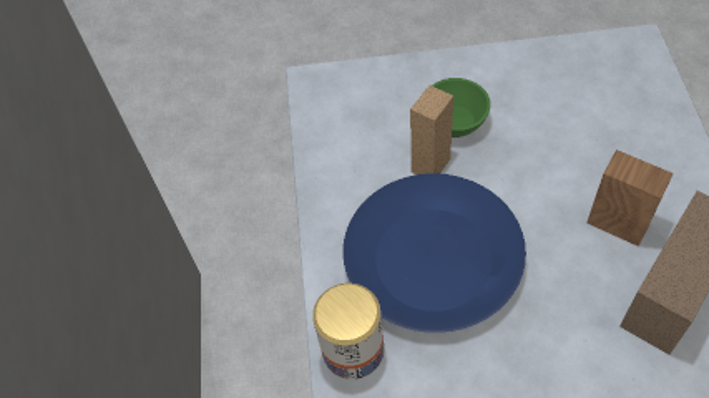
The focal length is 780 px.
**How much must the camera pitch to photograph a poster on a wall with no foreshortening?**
56°

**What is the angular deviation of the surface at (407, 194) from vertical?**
58°

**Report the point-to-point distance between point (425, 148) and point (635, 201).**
269mm

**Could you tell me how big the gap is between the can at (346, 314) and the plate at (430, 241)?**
8mm

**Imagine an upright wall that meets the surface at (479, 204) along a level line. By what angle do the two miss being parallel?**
58°

